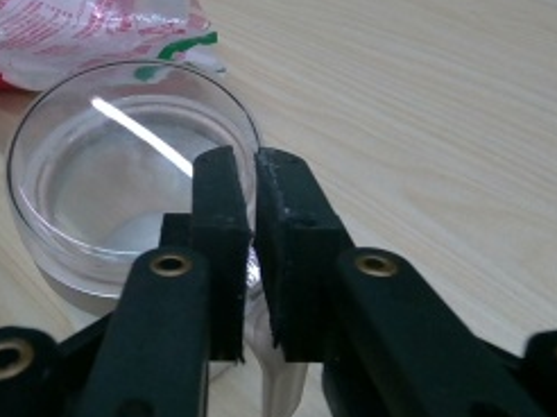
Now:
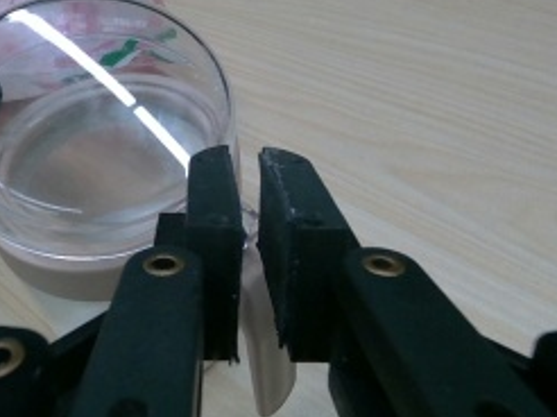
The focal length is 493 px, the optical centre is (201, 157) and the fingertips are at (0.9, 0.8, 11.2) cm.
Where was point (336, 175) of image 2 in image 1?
[353, 196]
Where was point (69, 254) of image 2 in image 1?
[90, 273]
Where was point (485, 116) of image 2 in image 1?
[508, 150]
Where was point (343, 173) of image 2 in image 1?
[361, 194]
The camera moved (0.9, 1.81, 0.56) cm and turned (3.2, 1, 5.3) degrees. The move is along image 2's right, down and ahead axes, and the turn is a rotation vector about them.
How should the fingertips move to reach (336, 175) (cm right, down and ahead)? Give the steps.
Same point in image 1: (353, 196)
Lens distortion: small
Without the rotation = (353, 196) rotated by (-3.2, -1, -5.3) degrees = (349, 210)
Disparity in y = 210 - 175 = 35 px
Pixels from centre = 210 - 157 = 53 px
Depth = (focal length * move down - pixels from centre * move ahead) / disparity = (493 * 1.81 - 53 * 0.56) / 35 = (892.33 - 29.68) / 35 = 862.65 / 35 = 24.6 cm
Right of the camera = (x - centre x) * depth / focal length = (336 - 201) * 24.6 / 493 = 6.7 cm
Down from the camera = (y - centre y) * depth / focal length = (175 - 157) * 24.6 / 493 = 0.9 cm
From the fingertips = (right, down, depth) - fingertips = (6.7, 0.9, 24.6) - (0.9, 0.8, 11.2) = (5.8, 0.1, 13.4) cm
If I closed now, would that point be between the fingertips? no
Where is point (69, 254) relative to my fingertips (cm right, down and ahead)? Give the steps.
Same point in image 1: (90, 273)
Lens distortion: small
Without the rotation = (90, 273) rotated by (-3.2, -1, -5.3) degrees = (92, 313)
Disparity in y = 313 - 254 = 59 px
Pixels from centre = 313 - 157 = 156 px
Depth = (focal length * move down - pixels from centre * move ahead) / disparity = (493 * 1.81 - 156 * 0.56) / 59 = (892.33 - 87.36) / 59 = 804.97 / 59 = 13.6 cm
Right of the camera = (x - centre x) * depth / focal length = (69 - 201) * 13.6 / 493 = -3.6 cm
Down from the camera = (y - centre y) * depth / focal length = (254 - 157) * 13.6 / 493 = 2.7 cm
From the fingertips = (right, down, depth) - fingertips = (-3.6, 2.7, 13.6) - (0.9, 0.8, 11.2) = (-4.5, 1.9, 2.4) cm
If I closed now, would that point be between the fingertips? no
